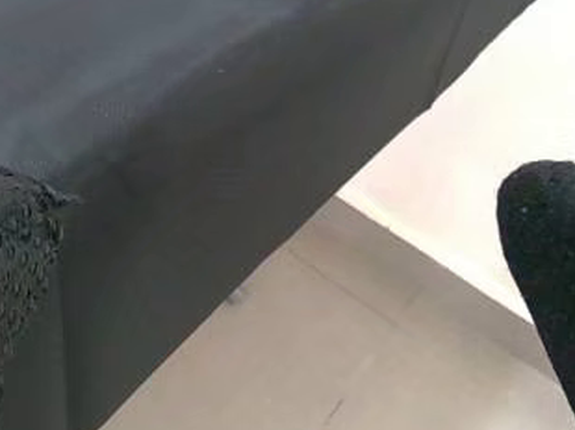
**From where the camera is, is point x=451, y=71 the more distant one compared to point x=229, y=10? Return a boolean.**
True

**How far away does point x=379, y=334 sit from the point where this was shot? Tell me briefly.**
Roughly 991 millimetres from the viewpoint.

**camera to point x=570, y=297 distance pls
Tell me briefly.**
Roughly 90 millimetres from the viewpoint.

